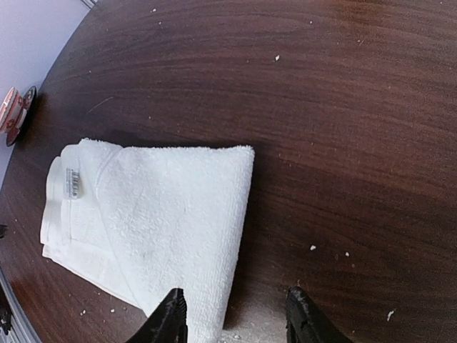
Query: Compared with panning left, does panning the camera right carry more or less chance of the towel located at (143, 221) blocking the middle of the view?
Result: less
Query: Would the NumPy slice img[:, :img.shape[1] // 2] include the part of the towel located at (143, 221)?
Result: yes
